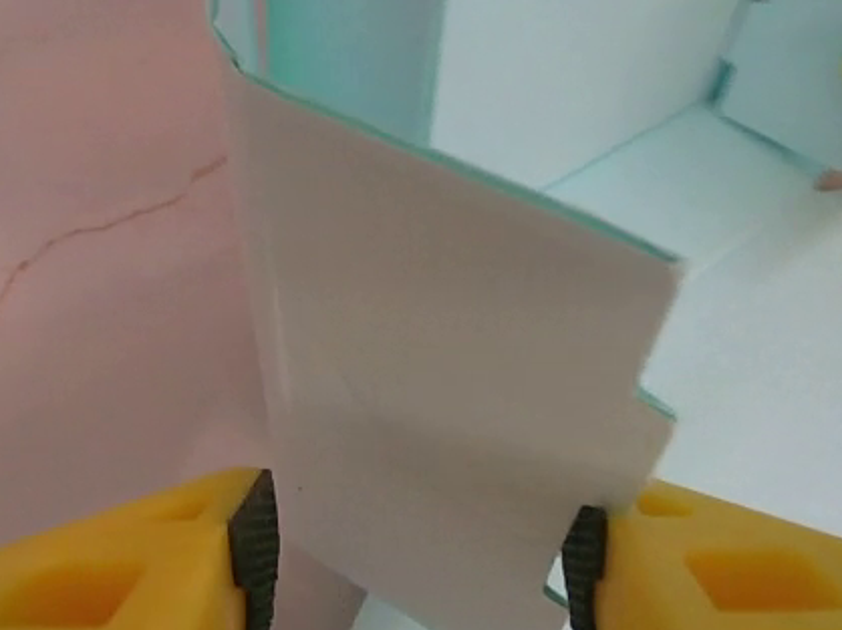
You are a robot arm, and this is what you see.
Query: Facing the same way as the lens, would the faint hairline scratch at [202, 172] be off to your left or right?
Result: left
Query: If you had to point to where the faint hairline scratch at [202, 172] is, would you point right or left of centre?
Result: left
